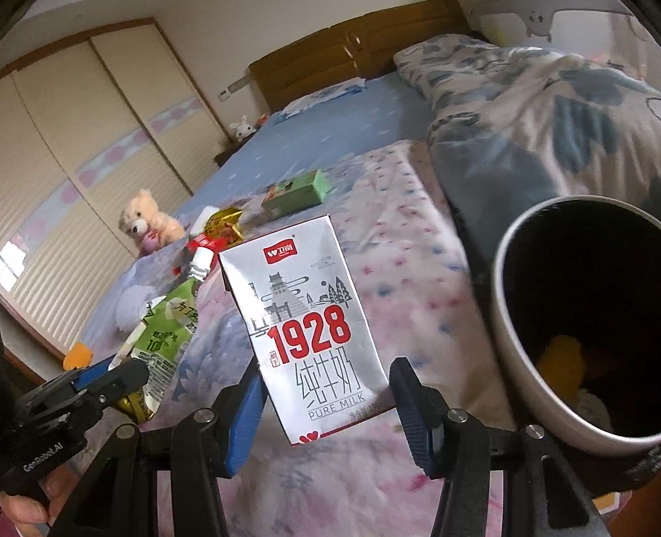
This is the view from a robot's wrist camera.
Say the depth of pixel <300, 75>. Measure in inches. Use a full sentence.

The camera sees pixel <300, 75> at a depth of 74 in.

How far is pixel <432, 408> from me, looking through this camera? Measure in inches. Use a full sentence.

Pixel <432, 408> has a depth from the camera of 3 in.

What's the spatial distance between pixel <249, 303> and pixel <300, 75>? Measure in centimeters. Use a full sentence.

Taking depth into account, pixel <249, 303> and pixel <300, 75> are 242 cm apart.

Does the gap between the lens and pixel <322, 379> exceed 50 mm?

Yes

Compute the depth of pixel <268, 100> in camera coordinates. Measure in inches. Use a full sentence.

Seen from the camera, pixel <268, 100> lies at a depth of 82 in.

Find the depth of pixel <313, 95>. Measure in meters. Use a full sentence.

From where the picture was taken, pixel <313, 95> is about 1.87 m away.

